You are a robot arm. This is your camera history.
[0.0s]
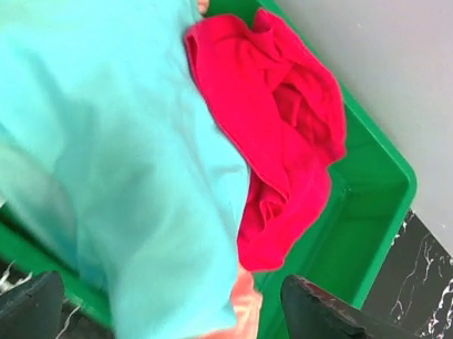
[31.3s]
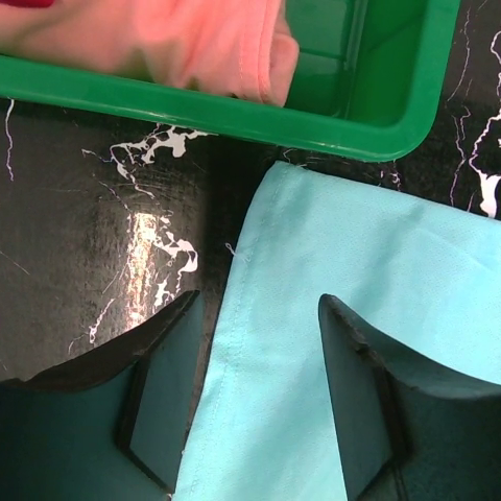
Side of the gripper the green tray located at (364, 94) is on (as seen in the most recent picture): right
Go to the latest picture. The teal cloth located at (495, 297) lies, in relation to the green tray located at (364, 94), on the right side of it in the image.
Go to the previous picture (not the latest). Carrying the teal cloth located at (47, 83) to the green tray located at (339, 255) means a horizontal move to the right in the frame.
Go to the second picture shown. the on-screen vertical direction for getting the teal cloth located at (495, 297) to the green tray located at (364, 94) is up
